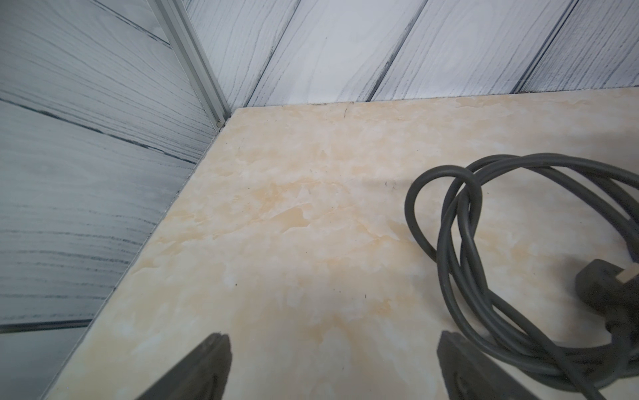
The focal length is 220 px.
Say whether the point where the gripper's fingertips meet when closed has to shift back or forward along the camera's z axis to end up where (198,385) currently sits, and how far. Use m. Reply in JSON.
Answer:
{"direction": "back", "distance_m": 0.024}

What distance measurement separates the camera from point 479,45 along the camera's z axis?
29.7cm

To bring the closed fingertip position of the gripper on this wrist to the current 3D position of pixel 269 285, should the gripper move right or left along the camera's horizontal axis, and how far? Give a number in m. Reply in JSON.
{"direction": "left", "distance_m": 0.048}

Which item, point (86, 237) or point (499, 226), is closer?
point (499, 226)

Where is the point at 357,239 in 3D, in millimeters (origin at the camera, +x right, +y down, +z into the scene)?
(29, 25, 206)

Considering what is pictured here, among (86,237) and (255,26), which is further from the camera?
(255,26)

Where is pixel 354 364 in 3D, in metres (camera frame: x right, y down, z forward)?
(0.019, 0.096, 0.149)

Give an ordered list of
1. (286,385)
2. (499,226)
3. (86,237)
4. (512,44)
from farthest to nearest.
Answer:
(512,44) → (86,237) → (499,226) → (286,385)

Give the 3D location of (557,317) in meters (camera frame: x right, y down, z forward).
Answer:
(0.159, 0.069, 0.153)

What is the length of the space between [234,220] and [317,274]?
10.8 centimetres

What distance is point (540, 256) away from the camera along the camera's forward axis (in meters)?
0.180

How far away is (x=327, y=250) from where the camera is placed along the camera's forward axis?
202mm

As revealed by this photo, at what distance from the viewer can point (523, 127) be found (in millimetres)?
282

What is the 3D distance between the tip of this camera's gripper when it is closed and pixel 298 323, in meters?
0.081

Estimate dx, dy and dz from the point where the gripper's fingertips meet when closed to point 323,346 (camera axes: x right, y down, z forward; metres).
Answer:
(-0.002, 0.039, 0.062)

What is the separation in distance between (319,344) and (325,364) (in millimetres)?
12

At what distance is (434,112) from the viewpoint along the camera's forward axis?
32.5cm

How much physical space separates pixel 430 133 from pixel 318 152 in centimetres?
15.0

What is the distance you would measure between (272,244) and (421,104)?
29.8 centimetres

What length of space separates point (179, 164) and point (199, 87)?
11.3 cm

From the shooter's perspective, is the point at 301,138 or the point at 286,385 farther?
the point at 301,138

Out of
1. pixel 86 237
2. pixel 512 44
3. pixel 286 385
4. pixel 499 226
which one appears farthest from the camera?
pixel 512 44

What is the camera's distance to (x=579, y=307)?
15.6cm

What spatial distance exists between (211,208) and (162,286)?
3.37 inches

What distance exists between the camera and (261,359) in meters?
0.156

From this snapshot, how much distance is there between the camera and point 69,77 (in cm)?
22.6

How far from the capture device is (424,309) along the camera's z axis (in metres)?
0.164
